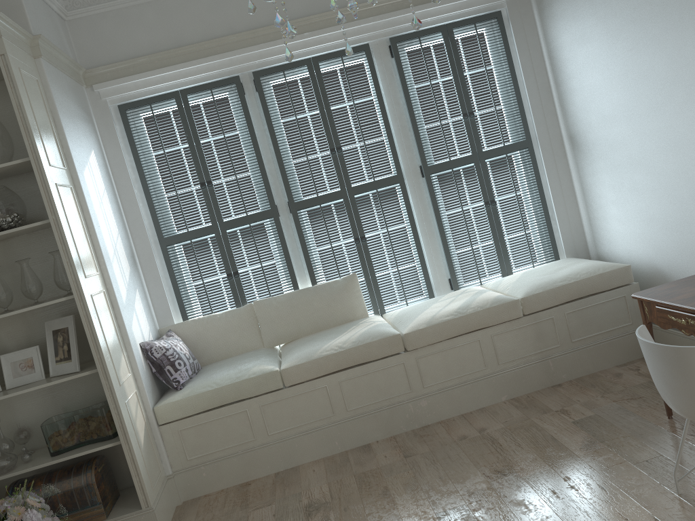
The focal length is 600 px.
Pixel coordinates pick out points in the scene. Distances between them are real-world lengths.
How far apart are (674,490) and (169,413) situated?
2.65m

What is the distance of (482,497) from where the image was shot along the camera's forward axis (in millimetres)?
2796

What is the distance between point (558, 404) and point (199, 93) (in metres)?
3.16

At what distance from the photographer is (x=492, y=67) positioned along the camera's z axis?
453cm

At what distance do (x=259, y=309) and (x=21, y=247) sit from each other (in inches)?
61.6

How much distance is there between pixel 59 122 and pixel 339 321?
2.17 meters

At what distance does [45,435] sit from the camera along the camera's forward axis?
3.24m

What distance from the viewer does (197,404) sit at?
3.61 metres

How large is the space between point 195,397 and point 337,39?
8.68ft

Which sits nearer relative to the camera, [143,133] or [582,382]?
[582,382]

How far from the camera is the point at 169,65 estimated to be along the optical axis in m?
4.20

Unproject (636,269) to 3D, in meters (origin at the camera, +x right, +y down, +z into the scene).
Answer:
(1.95, 0.06, 4.07)

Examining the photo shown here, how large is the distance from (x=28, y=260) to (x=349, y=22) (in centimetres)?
266

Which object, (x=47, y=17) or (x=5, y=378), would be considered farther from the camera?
(x=47, y=17)

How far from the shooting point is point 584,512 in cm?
248

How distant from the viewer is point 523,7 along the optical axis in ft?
14.6

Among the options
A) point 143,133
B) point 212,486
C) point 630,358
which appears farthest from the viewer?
point 143,133

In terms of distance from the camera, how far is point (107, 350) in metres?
3.20

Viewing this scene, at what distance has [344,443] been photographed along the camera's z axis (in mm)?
3737

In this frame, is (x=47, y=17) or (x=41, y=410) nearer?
(x=41, y=410)

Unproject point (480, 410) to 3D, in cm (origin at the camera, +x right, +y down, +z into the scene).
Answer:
(84, 95, 380)

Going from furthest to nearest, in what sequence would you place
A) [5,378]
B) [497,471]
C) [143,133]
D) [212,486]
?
[143,133] → [212,486] → [5,378] → [497,471]

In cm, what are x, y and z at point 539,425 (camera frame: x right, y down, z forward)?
(107, 92, 337)
